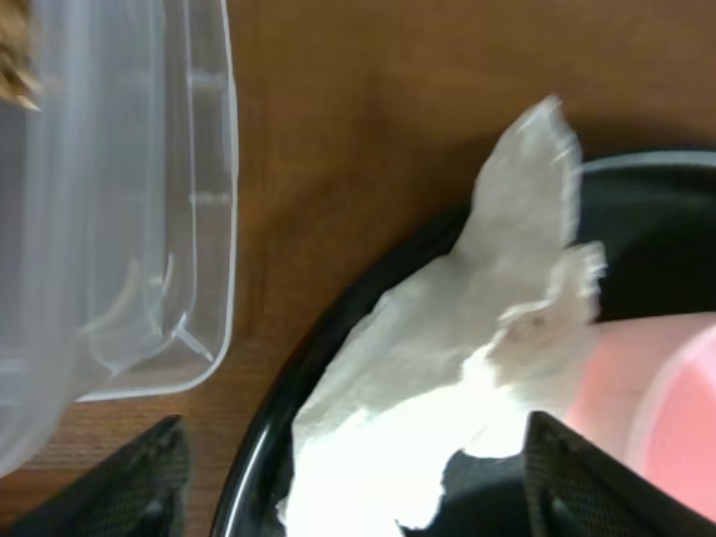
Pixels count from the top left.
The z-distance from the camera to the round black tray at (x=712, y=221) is 20.7 cm.
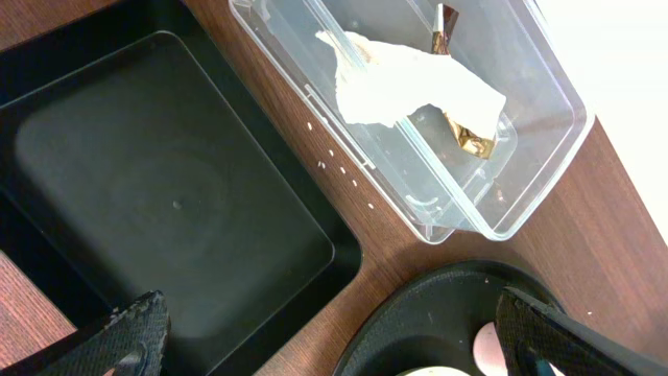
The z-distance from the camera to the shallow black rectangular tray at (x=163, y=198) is 27.3 cm.
